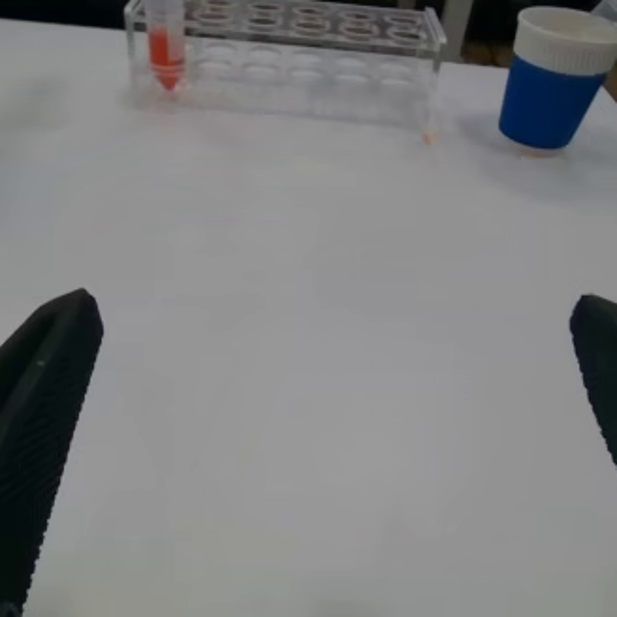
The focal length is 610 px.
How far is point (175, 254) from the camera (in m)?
0.357
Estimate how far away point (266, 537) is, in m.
0.236
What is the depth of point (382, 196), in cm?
42.3
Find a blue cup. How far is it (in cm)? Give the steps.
Position in the image: (569, 42)
Opposite edges: (510, 70), (599, 87)
Size in the image = sqrt((599 - 510)^2 + (87 - 70)^2) = 91 px
Real size: about 6.4 cm
Distance = focal length * real size / size in the image = 610 * 6.4 / 91 = 42.9 cm
